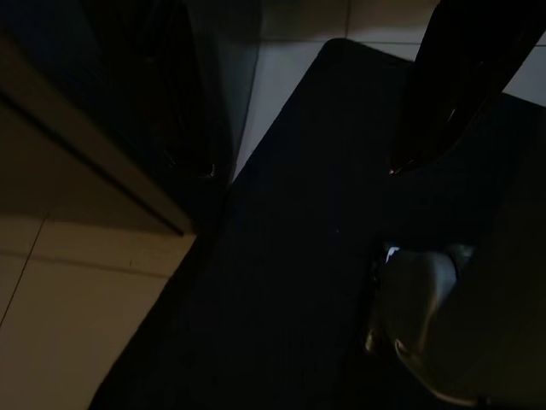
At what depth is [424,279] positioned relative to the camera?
10.69 inches

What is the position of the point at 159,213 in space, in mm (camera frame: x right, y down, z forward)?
(-185, 21, 563)

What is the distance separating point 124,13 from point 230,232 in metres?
0.532

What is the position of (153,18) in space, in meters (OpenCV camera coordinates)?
(-0.023, -0.034, 0.064)

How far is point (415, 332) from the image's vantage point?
0.864 feet

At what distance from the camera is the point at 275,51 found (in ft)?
2.607

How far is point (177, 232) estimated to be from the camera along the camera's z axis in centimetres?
66.1

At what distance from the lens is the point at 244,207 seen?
1.981ft

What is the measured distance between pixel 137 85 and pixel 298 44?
808mm

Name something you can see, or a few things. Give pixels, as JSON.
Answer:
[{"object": "black floor mat", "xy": [290, 282]}]

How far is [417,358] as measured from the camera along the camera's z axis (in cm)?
26.0

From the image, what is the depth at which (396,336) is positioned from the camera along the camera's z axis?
0.988 feet

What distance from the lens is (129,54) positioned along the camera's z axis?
0.066 m
